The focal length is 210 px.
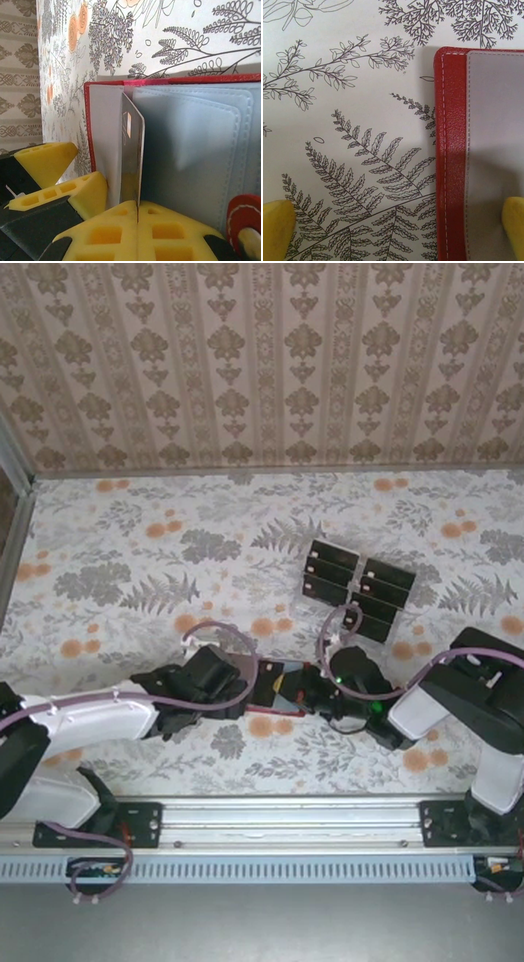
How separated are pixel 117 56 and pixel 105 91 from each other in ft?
0.080

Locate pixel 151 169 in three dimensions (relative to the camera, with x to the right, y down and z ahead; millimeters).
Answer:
(11, 20, 107)

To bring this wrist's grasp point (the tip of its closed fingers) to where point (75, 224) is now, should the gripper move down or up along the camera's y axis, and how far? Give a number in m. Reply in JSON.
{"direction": "down", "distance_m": 0.021}

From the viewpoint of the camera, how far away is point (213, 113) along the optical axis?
69 millimetres

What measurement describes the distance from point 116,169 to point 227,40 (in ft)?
0.341

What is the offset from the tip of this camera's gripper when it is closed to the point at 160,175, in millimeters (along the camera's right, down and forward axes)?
(11, -14, 7)

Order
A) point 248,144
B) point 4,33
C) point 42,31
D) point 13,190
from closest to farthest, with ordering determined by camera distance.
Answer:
point 248,144
point 13,190
point 42,31
point 4,33

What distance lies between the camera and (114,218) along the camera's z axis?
0.074 metres

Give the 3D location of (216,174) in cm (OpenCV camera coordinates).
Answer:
(2.9, 1.5, 7.1)

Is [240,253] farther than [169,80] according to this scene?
No

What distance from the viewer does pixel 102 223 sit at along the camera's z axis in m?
0.071

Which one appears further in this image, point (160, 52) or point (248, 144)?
point (160, 52)

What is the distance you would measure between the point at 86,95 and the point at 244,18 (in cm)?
12.1

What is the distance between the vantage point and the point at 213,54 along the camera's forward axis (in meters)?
0.074

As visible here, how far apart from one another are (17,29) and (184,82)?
2.159ft

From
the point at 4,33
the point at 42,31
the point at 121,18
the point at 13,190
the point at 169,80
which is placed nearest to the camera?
the point at 169,80

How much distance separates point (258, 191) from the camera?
0.191 feet

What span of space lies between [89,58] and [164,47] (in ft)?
0.370

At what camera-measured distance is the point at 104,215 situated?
7.7 centimetres

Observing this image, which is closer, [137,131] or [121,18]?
[137,131]

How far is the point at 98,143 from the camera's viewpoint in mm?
170

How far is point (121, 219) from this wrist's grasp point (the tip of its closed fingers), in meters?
0.021

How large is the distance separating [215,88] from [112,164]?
0.100m

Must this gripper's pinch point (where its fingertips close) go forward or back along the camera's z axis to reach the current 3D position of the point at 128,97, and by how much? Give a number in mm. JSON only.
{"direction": "forward", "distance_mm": 27}

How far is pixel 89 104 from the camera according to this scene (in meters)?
0.166

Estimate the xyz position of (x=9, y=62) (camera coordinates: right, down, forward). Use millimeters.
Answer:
(-331, -185, 582)

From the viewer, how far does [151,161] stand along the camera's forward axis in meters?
0.107
